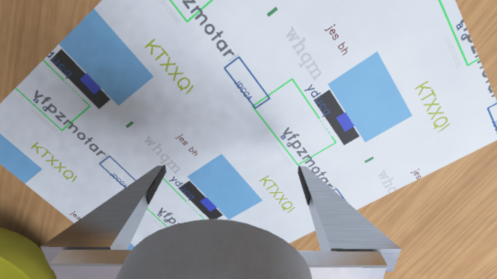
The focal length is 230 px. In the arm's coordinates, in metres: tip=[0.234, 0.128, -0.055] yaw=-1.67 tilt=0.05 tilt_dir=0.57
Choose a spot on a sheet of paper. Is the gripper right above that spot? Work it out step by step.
Sheet of paper: pixel (251, 88)
Spot straight below the gripper: (235, 147)
Offset right in the picture: about 0.010 m
Offset up in the picture: about 0.041 m
Picture right, in the arm's axes = (cos(yaw), sin(yaw)) = (cos(-1.67), sin(-1.67)) = (-0.099, -0.995)
Picture up, in the arm's axes = (-sin(yaw), cos(yaw)) = (0.995, -0.099)
Move = offset right * picture right + offset up * picture up = 0.010 * (-0.099, -0.995) + 0.041 * (0.995, -0.099) = (0.040, -0.014) m
New position = tip + move = (0.234, 0.128) + (0.040, -0.014) = (0.274, 0.114) m
Length of the move = sqrt(0.040^2 + (-0.014)^2) = 0.042 m
Lined up (within 0.02 m)? 0.042 >= 0.02, so no
